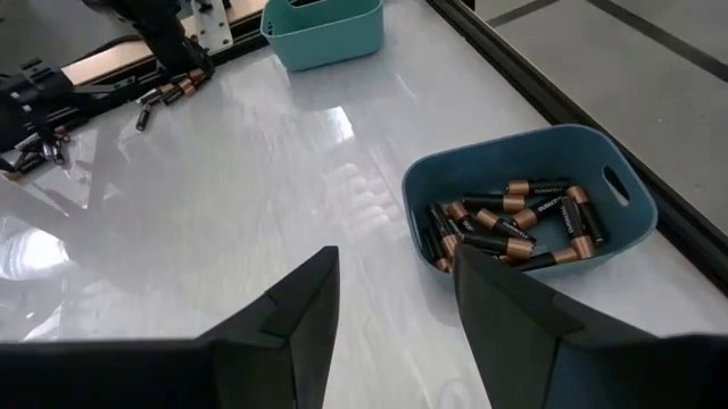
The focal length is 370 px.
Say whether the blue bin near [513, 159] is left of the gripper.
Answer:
no
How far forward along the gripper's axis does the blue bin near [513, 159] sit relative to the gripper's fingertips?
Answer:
Around 19.9cm forward.
